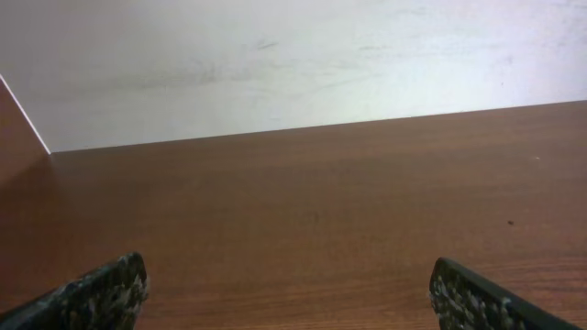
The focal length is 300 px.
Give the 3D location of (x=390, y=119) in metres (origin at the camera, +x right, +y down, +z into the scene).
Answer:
(0.198, -0.095, 0.613)

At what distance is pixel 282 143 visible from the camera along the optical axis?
0.569 m

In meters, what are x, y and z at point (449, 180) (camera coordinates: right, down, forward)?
(0.217, 0.020, 0.413)

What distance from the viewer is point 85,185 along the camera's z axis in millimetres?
512

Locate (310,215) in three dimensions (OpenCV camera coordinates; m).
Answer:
(0.021, 0.064, 0.378)

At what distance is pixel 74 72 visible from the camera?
1.884ft

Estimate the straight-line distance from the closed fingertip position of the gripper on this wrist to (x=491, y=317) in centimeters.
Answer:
5.4

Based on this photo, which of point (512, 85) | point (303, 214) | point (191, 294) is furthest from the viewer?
point (512, 85)

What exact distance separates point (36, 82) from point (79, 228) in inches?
14.76

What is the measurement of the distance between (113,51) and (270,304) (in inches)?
21.48

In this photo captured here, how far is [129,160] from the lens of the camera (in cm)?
57.7

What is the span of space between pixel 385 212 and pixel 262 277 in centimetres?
17.0

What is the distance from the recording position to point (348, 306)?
26.5 cm

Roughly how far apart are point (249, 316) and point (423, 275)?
0.553 feet

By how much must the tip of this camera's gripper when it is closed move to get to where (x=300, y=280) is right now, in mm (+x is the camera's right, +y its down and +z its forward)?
(7, 80, 200)

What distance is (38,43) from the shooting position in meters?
0.548

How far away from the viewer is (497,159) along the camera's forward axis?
44.3 cm

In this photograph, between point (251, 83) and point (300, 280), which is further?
point (251, 83)

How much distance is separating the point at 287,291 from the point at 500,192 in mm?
298

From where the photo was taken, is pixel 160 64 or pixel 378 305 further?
pixel 160 64

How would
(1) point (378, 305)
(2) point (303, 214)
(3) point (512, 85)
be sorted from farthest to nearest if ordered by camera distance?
(3) point (512, 85), (2) point (303, 214), (1) point (378, 305)

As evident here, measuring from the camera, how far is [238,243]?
349 mm

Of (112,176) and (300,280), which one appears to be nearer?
(300,280)

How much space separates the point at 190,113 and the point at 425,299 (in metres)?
0.533

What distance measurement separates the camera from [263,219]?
1.256ft

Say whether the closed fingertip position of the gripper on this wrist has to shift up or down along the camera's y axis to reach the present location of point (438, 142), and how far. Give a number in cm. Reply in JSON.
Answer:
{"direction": "up", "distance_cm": 7.3}

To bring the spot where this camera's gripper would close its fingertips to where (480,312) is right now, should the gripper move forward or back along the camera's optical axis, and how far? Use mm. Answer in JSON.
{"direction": "back", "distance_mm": 22}
